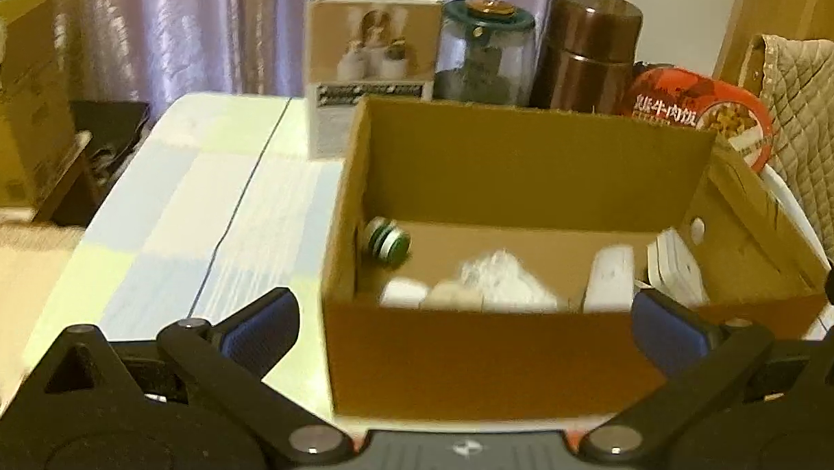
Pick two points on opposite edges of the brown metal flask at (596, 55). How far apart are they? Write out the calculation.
True span ~ 10.8 cm
Edge pixels: (541, 44), (633, 63)
Span in pixels = sqrt((633 - 541)**2 + (63 - 44)**2) = 94 px
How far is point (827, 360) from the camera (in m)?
0.067
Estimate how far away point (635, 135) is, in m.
0.439
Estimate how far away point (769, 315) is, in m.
0.273
